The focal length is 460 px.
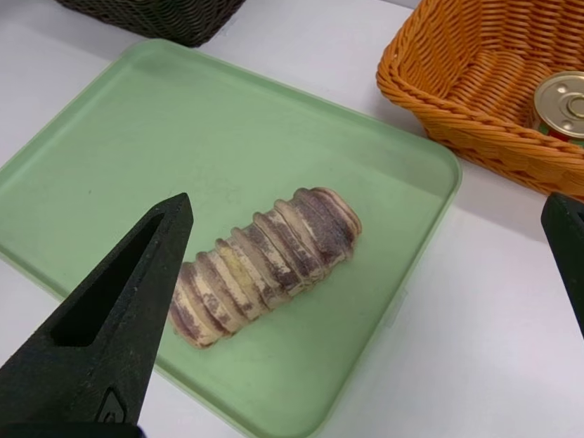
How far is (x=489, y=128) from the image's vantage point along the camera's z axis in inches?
11.35

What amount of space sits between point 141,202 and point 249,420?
212mm

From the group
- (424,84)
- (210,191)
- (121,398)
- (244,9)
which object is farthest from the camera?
(244,9)

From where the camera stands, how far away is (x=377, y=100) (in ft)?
1.41

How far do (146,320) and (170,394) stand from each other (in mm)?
267

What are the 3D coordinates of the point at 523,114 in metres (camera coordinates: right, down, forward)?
(0.199, -0.090, 0.380)

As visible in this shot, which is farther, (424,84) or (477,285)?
(424,84)

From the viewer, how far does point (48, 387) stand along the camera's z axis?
0.07 metres

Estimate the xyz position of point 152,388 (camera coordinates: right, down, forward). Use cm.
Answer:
(-9.9, 12.1, 33.2)

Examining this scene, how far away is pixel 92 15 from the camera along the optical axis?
1.838 ft

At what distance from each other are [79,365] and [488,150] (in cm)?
33.1

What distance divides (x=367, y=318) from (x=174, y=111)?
0.28 metres

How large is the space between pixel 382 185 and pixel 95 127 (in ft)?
0.96

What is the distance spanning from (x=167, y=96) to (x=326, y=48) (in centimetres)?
17.2

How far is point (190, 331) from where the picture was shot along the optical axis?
0.32 metres

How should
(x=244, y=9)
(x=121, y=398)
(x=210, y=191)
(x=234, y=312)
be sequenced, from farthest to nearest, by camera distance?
(x=244, y=9), (x=210, y=191), (x=234, y=312), (x=121, y=398)

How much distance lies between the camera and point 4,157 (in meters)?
0.48

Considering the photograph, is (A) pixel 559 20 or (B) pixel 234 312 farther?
(A) pixel 559 20

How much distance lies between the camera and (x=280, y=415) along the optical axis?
0.999 ft

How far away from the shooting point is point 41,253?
40.6 cm

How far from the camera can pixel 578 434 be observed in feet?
0.88

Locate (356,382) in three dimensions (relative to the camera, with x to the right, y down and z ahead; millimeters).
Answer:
(45, 112, 308)

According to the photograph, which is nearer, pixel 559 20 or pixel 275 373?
pixel 275 373
